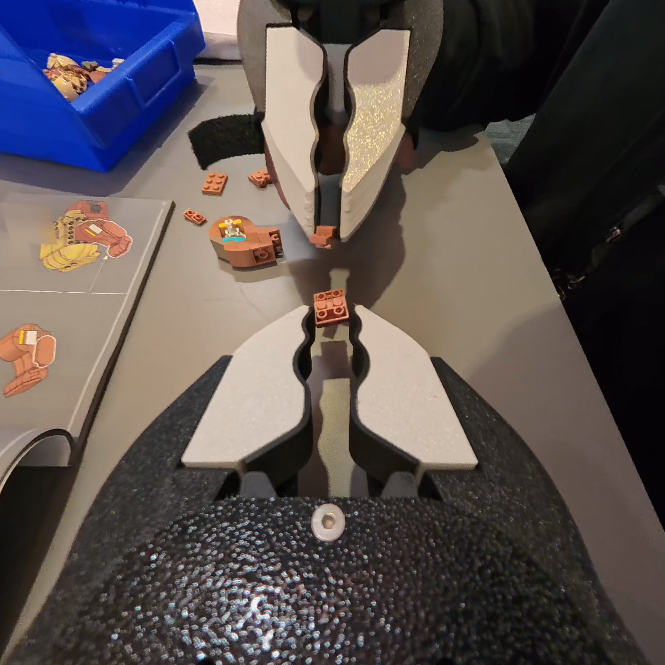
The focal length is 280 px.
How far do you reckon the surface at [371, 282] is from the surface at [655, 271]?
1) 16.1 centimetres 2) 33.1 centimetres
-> 1
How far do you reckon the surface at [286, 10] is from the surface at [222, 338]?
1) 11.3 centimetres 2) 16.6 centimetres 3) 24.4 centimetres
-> 2
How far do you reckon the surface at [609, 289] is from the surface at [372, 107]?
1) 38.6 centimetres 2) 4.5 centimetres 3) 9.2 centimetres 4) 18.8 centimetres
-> 4
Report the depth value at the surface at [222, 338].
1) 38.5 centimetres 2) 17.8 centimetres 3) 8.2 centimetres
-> 2
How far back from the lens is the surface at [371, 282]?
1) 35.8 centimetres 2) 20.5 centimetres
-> 2
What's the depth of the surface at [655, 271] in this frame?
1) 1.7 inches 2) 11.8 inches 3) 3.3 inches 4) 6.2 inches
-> 4
